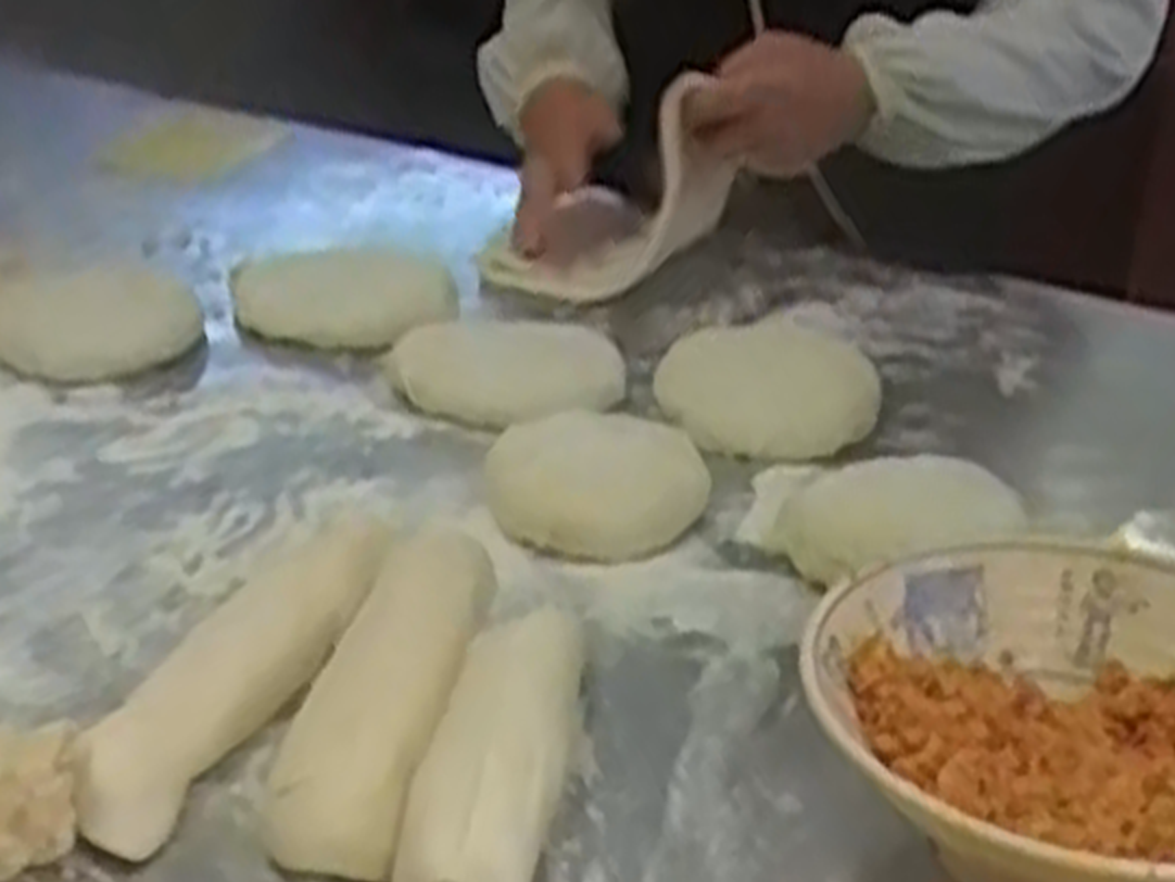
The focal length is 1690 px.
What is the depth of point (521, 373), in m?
1.015
